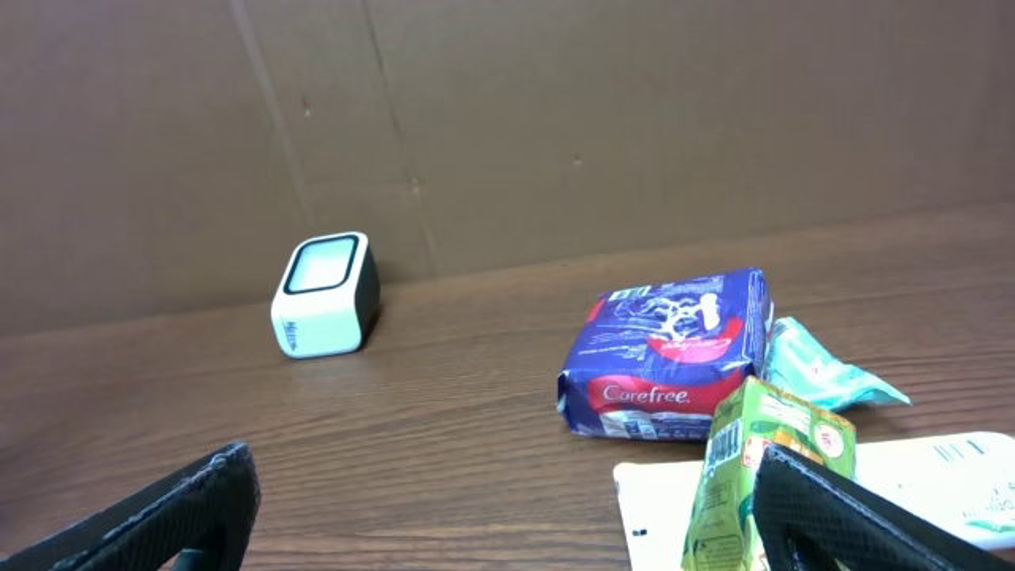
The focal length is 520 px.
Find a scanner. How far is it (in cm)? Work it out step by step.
Location: (325, 294)
Endpoints: (275, 295), (379, 295)
Apparent span = 379 - 275 = 104 px
True span ≈ 10.7 cm
Depth = focal length * true span / apparent span = 520 * 10.7 / 104 = 53.5 cm
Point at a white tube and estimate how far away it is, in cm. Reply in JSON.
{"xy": [952, 475], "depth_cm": 23.3}
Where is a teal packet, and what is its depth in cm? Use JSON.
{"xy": [827, 378], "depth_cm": 32.4}
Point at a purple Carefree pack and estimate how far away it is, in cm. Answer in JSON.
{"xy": [666, 373], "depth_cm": 30.3}
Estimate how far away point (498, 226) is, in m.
0.62
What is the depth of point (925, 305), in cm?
41.3
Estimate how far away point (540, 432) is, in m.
0.37
